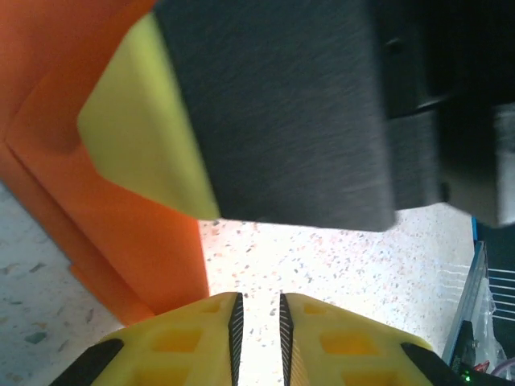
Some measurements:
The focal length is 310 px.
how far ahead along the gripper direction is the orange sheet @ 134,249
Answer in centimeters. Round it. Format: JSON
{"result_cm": 1}
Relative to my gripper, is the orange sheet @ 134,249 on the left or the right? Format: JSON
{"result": "left"}
